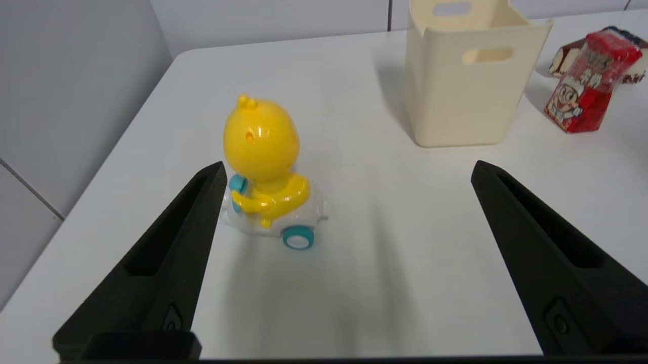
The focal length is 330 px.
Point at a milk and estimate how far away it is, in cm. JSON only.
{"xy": [581, 85], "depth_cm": 31.8}
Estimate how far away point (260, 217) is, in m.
0.258
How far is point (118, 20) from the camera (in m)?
0.445
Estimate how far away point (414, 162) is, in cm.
33.2
